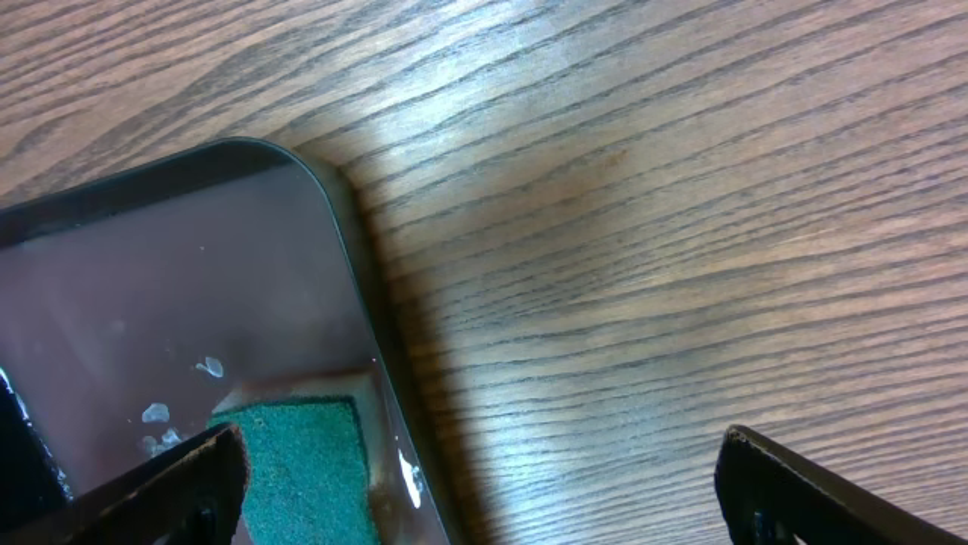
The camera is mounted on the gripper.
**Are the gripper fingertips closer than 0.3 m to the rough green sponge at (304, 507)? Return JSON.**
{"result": true}

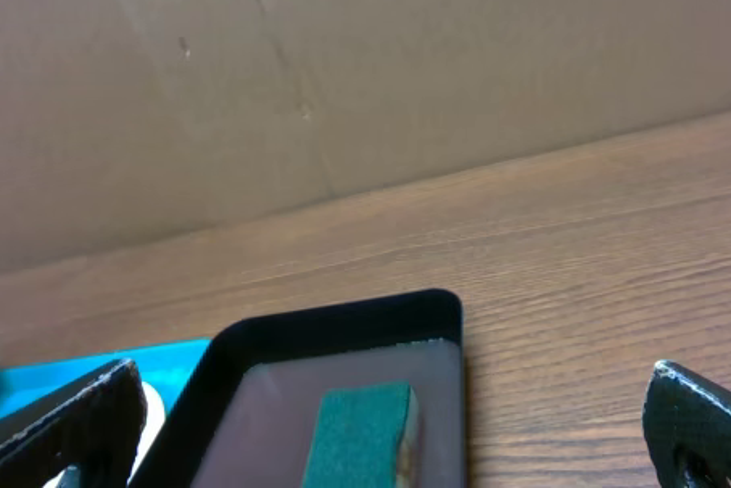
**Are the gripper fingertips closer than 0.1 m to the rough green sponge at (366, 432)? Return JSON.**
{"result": false}

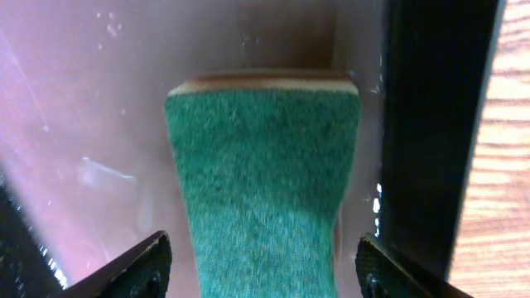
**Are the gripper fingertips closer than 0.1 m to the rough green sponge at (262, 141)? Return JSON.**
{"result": true}

